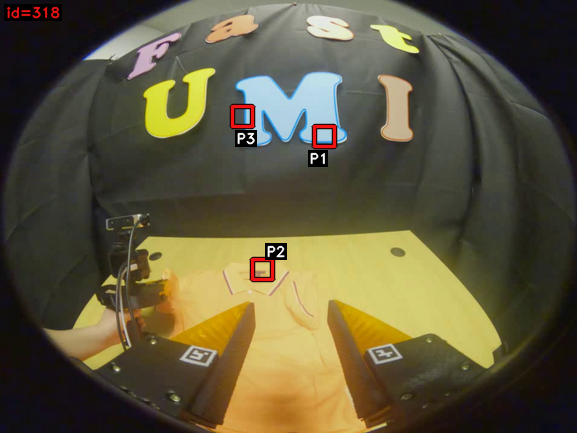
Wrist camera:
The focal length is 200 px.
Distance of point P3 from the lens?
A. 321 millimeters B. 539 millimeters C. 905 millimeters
B
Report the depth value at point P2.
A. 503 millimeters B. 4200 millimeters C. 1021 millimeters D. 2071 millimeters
A
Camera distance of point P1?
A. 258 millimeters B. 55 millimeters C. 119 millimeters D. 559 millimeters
D
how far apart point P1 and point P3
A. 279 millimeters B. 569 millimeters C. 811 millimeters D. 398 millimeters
A
